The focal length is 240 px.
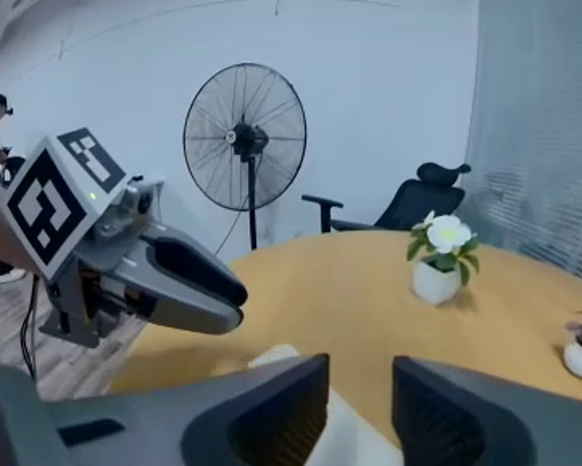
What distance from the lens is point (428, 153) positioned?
138.2 cm

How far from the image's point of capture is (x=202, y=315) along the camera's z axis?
0.182 meters

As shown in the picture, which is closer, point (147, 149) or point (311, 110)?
point (311, 110)

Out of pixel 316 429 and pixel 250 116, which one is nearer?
pixel 316 429

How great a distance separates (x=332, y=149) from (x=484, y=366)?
1.554 m

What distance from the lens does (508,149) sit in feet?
2.593

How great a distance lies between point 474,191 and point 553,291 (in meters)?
0.962

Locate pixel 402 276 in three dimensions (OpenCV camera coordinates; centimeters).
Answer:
(22.6, 9.2, 45.8)

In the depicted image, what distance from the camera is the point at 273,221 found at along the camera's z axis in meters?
1.835

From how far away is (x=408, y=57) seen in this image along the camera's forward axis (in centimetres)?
127.5

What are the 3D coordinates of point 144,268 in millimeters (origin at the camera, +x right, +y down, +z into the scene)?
(-109, 25, 176)

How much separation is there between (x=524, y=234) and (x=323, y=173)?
1264mm

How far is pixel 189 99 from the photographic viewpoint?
1.746 m

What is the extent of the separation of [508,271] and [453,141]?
1.226 meters

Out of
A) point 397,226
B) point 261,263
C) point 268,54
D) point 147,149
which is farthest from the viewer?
point 147,149

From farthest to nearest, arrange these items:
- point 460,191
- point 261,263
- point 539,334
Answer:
point 460,191 > point 261,263 > point 539,334

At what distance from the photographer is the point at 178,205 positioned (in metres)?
1.989

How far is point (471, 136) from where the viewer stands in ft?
3.710

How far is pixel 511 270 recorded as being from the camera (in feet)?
1.487

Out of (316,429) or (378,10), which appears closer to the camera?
(316,429)

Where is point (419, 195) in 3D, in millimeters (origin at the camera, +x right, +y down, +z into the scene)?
(696, -211, 1189)

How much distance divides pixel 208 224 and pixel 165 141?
29.59 inches

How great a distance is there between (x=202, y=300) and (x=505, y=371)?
345 mm
